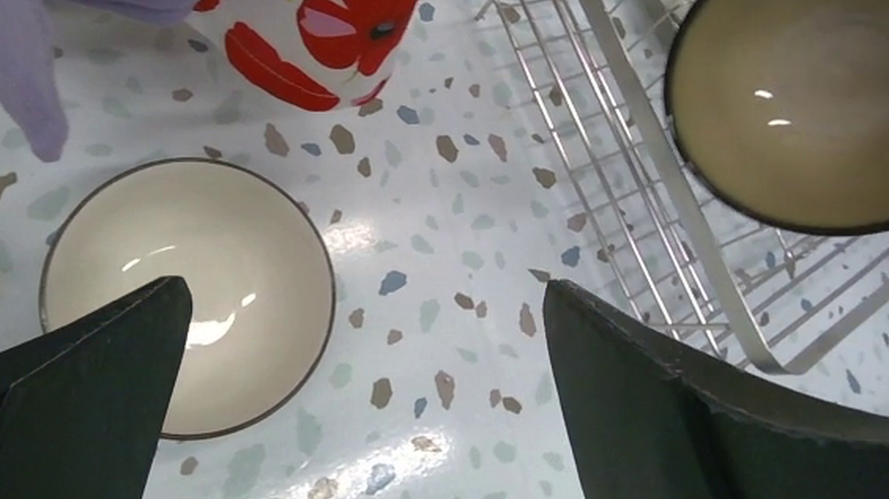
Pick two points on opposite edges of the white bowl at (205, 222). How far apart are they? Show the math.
Real size ~ 11.3 cm
Edge pixels: (92, 194), (302, 384)
Size in the image = sqrt((302 - 92)**2 + (384 - 194)**2) = 283 px
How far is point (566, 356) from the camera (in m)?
0.129
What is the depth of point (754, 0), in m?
0.262
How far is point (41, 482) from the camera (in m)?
0.086
